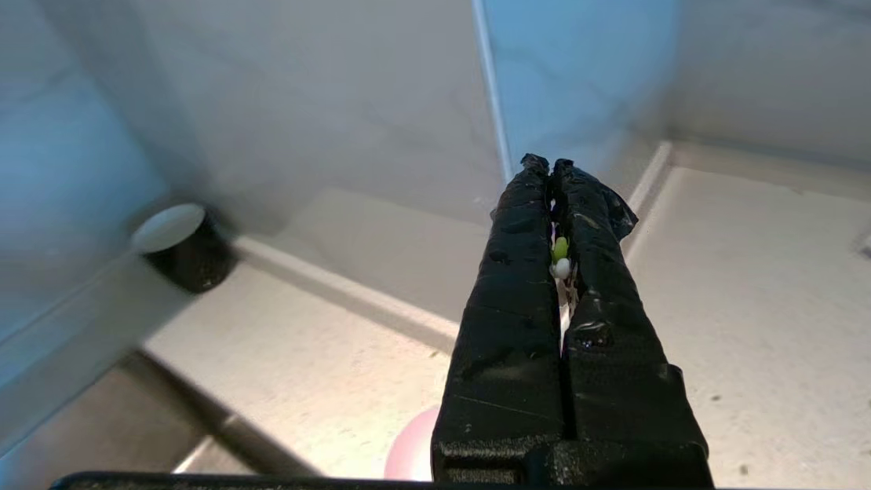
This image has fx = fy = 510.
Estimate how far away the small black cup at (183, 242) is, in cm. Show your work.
Actual span ~ 11.9 cm
Edge pixels: (155, 214), (222, 281)
Apparent span = sqrt((222 - 155)**2 + (281 - 214)**2) = 95 px
Depth = focal length * actual span / apparent span = 510 * 11.9 / 95 = 63.9 cm
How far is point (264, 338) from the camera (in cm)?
60.3
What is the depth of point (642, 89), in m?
0.573
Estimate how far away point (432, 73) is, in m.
0.324
